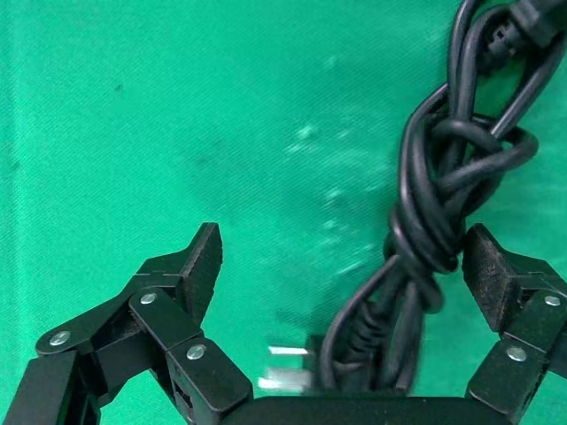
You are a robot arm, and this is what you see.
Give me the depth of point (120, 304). Around 111 mm
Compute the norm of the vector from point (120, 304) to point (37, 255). Around 129 mm
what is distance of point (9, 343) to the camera Around 230 mm
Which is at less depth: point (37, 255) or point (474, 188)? Point (474, 188)
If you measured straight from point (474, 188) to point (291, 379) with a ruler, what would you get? Around 131 mm
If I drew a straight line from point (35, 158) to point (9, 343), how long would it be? Around 111 mm
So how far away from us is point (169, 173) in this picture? Around 185 mm
